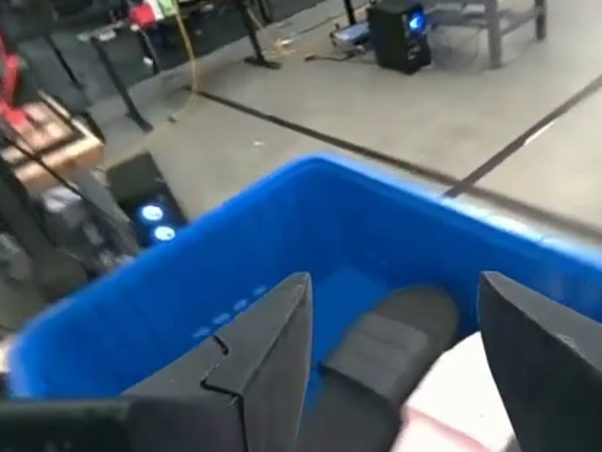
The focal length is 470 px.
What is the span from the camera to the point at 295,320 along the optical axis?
0.268ft

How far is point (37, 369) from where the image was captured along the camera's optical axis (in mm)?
525

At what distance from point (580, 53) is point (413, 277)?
10.398ft

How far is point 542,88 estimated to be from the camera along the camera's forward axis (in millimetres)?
2746

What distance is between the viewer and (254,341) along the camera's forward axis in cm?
7.2

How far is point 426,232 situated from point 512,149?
2.094 m

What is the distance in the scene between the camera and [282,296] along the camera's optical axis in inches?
3.56

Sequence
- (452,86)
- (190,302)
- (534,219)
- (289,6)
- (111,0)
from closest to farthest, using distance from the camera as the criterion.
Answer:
(190,302) → (534,219) → (452,86) → (111,0) → (289,6)

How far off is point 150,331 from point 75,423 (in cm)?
62.3

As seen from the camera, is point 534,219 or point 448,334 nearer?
point 448,334

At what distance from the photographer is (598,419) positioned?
0.061m

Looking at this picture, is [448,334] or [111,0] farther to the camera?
[111,0]

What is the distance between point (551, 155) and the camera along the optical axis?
2214 mm

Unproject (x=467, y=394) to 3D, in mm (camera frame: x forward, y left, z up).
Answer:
(412, -148, -150)

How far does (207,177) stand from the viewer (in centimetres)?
309.7

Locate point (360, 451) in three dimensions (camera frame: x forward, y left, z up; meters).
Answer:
(0.449, -0.057, -0.212)

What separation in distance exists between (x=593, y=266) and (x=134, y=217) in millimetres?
2013

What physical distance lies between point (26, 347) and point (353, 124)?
108.13 inches

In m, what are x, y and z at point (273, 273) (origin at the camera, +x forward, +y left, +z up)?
(0.698, 0.038, -0.068)

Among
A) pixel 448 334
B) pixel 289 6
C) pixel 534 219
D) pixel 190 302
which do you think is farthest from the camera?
pixel 289 6

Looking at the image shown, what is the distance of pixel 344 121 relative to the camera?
10.399 feet

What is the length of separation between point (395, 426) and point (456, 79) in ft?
10.343

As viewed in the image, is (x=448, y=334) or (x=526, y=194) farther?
(x=526, y=194)
